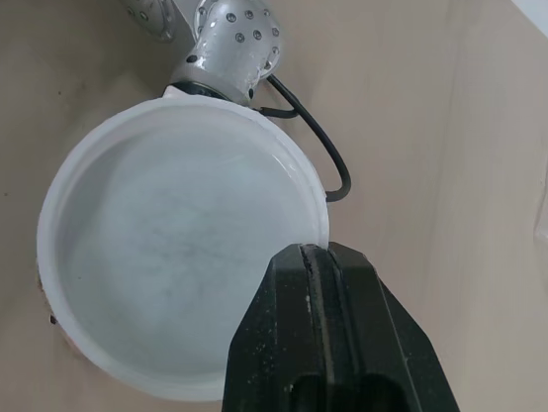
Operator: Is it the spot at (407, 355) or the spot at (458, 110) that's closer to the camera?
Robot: The spot at (407, 355).
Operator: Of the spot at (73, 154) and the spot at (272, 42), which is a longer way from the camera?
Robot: The spot at (272, 42), by depth.
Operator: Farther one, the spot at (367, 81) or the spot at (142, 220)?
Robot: The spot at (367, 81) lies farther out.
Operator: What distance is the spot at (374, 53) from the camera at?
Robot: Depth: 392 mm.
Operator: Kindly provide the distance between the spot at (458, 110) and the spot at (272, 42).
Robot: Around 297 mm, point to point.
